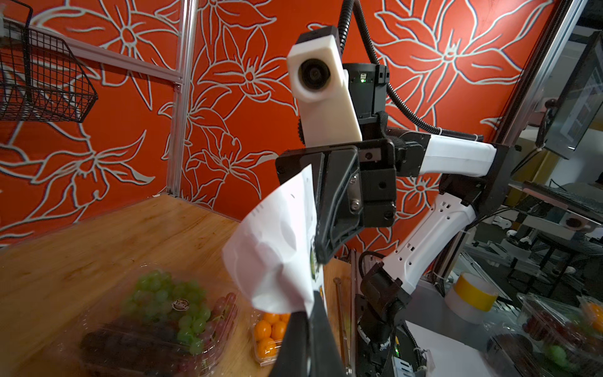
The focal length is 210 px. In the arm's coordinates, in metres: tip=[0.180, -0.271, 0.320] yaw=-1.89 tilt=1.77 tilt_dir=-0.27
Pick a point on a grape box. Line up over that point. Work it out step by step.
Grape box: at (157, 314)
Spot straight below the gripper: below the image
Error right in the image ~ -0.173 m
Error up in the image ~ 0.178 m
Image right, in the arm's axes = (cos(yaw), sin(yaw)) = (cos(-1.89), sin(-1.89)) = (-0.314, -0.949)
Image up, in the arm's axes = (-sin(yaw), cos(yaw)) = (0.949, -0.314)
Move = error right * image right + error up * image up = -0.173 * (-0.314, -0.949) + 0.178 * (0.949, -0.314) = (0.223, 0.108) m
New position = tip + move = (0.180, -0.271) + (0.223, 0.108) = (0.403, -0.163) m
Distance to move = sqrt(0.223**2 + 0.108**2) = 0.248 m
Already lined up (within 0.02 m)? 0.248 >= 0.02, so no
